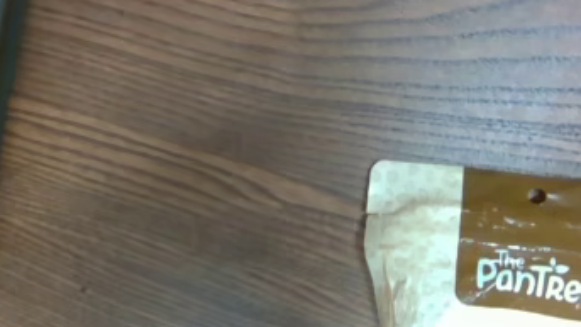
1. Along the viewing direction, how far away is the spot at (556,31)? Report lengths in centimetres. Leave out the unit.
27.6
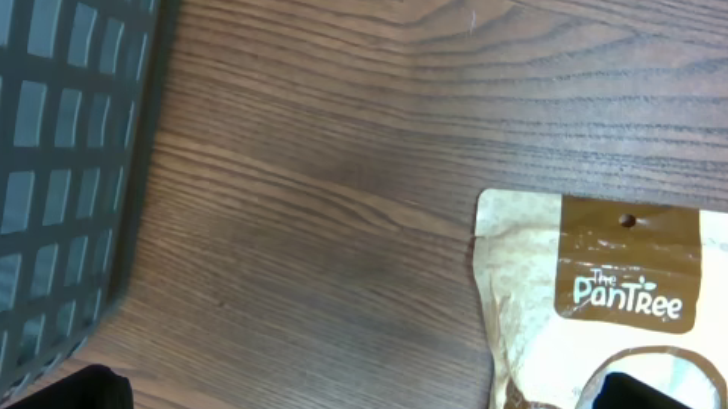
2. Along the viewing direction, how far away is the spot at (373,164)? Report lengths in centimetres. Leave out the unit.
29.2
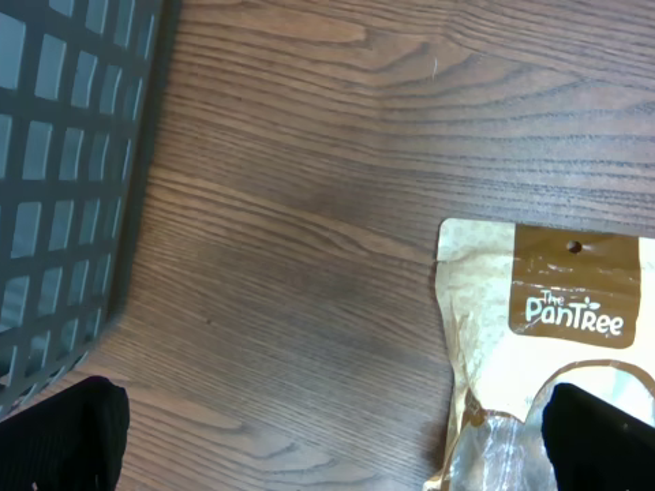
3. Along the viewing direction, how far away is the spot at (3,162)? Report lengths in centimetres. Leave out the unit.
17.7
